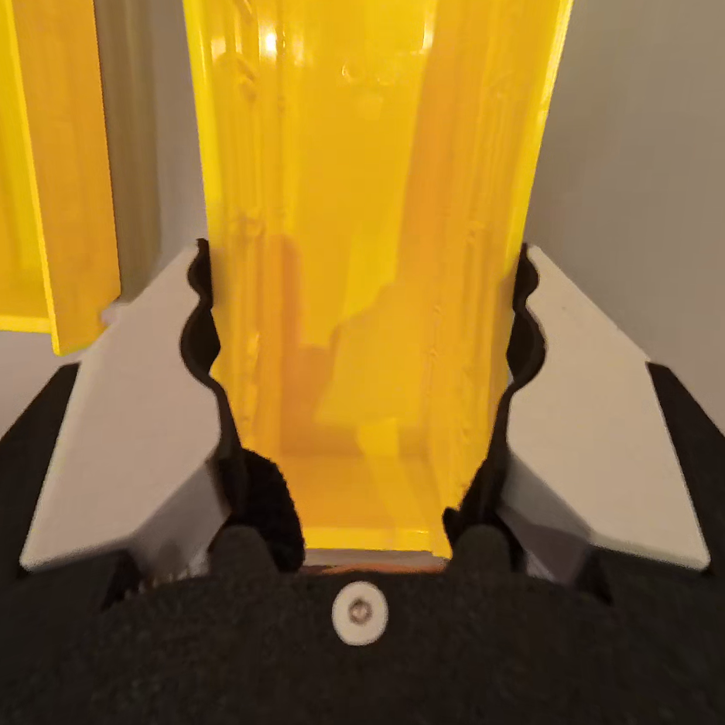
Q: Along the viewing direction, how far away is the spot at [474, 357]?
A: 174 mm
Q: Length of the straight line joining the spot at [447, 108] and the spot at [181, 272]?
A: 146 mm
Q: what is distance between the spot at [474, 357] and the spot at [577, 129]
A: 248 mm
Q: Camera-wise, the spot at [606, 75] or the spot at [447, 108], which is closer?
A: the spot at [447, 108]
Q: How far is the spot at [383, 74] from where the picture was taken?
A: 194 mm
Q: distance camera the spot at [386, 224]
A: 227 mm
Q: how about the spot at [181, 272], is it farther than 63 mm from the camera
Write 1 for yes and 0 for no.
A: 1
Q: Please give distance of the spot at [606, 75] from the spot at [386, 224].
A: 219 mm
